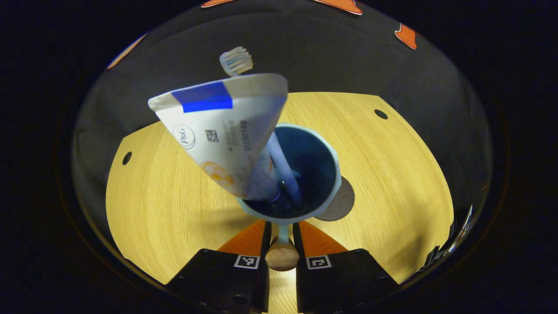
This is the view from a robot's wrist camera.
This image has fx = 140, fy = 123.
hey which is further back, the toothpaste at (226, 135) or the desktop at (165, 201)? The desktop.
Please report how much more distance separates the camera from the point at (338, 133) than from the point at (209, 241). 128 millimeters.
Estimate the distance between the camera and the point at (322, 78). 319 millimeters.
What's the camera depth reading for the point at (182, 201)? 208 millimeters.
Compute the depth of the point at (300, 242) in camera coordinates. 88 millimeters.
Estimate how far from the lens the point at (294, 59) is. 253 millimeters.
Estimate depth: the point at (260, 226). 121 millimeters.
